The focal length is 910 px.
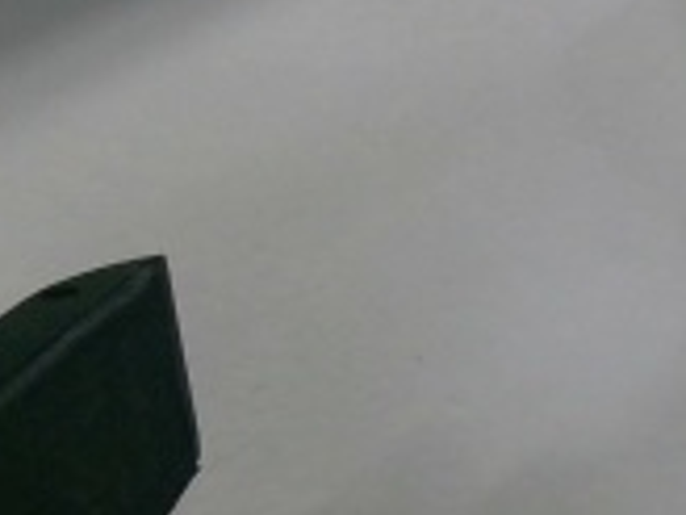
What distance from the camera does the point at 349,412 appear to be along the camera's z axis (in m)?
0.14

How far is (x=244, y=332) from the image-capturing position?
15.0cm

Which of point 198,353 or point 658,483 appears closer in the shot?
point 658,483

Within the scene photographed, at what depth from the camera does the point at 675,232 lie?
15.3 cm

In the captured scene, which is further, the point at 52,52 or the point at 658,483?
the point at 52,52

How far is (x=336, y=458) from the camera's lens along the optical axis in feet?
0.45

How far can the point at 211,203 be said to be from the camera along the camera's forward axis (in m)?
0.17

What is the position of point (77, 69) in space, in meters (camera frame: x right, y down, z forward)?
(-0.047, -0.034, 0.184)

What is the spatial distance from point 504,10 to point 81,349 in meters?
0.13

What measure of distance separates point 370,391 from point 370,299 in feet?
0.05

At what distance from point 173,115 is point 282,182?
0.03 meters

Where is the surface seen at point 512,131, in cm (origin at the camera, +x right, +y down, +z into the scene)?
(3.2, -2.3, 16.8)

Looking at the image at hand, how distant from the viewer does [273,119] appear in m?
0.17

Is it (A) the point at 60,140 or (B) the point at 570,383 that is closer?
(B) the point at 570,383

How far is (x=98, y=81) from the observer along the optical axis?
18.2 centimetres

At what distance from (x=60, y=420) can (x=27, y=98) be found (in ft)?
0.37

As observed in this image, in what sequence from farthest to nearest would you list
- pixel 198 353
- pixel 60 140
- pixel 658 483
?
pixel 60 140 > pixel 198 353 > pixel 658 483

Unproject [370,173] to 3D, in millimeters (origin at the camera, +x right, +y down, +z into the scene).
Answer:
(5, -15, 165)

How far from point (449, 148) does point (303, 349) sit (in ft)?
0.15

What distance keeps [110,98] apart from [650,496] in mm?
119

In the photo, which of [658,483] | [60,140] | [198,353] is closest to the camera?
[658,483]

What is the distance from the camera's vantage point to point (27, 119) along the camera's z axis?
0.584 ft

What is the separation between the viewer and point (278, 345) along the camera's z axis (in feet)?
0.49
